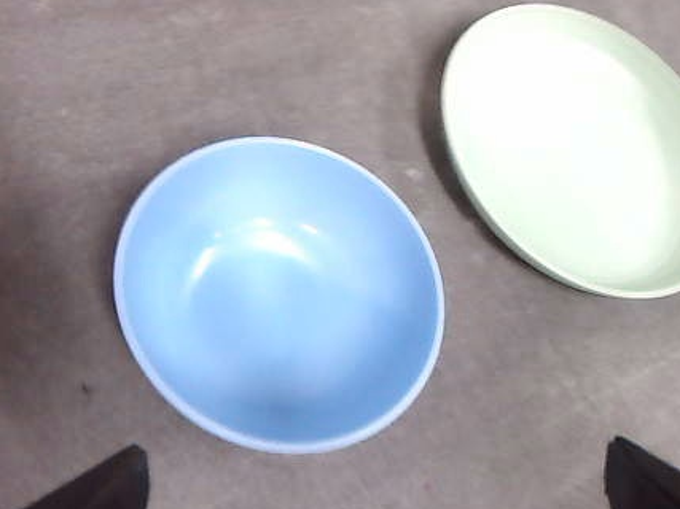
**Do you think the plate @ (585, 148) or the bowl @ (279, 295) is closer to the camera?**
the bowl

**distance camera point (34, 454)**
29.1 centimeters

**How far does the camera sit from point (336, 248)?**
34.8 centimeters

